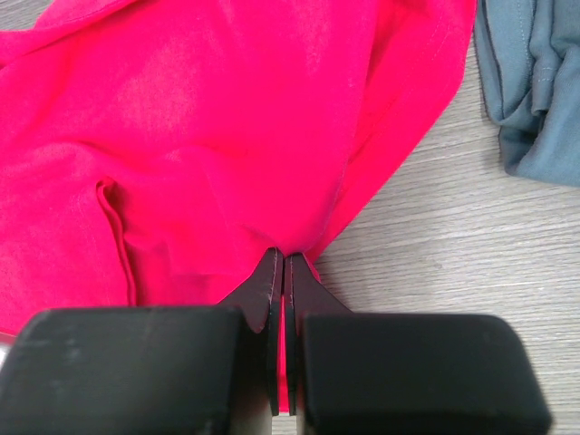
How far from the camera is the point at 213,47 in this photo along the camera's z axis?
0.21 meters

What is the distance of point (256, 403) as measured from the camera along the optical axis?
0.06 metres

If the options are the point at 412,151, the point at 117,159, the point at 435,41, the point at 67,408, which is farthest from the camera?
the point at 117,159

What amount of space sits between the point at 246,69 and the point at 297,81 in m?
0.03

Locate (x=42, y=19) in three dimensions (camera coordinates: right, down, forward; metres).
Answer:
(-0.159, -0.126, 0.224)

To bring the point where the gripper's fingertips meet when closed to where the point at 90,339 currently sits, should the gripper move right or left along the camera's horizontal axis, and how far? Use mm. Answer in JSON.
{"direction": "left", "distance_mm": 16}

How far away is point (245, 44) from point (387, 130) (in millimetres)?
97

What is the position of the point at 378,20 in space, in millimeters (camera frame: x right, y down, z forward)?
(45, -102, 183)

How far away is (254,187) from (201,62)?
8.4 centimetres

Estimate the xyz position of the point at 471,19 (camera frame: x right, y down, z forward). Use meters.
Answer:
(0.090, -0.099, 0.176)

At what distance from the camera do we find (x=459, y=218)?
0.653ft

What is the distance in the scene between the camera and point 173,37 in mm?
218

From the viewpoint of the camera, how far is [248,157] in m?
0.21

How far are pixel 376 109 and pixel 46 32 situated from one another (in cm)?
21.0

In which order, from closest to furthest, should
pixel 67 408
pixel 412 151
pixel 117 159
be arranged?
pixel 67 408 < pixel 412 151 < pixel 117 159

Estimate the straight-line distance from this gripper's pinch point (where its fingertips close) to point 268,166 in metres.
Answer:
0.08

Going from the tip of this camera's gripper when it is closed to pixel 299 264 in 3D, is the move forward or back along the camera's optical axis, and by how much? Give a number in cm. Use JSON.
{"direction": "back", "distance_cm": 2.6}

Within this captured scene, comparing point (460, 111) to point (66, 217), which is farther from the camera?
point (66, 217)

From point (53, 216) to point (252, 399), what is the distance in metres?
0.26

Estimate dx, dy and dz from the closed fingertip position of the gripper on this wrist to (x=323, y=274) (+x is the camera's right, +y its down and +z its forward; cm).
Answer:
(2.2, 1.7, 7.0)

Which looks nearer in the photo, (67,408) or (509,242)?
(67,408)

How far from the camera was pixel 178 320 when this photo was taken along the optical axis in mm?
34

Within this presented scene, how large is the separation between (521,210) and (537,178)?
3.0 cm

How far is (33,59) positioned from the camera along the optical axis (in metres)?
0.23

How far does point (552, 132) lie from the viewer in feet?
0.52

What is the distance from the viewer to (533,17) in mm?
173

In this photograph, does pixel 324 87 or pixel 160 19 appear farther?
pixel 160 19
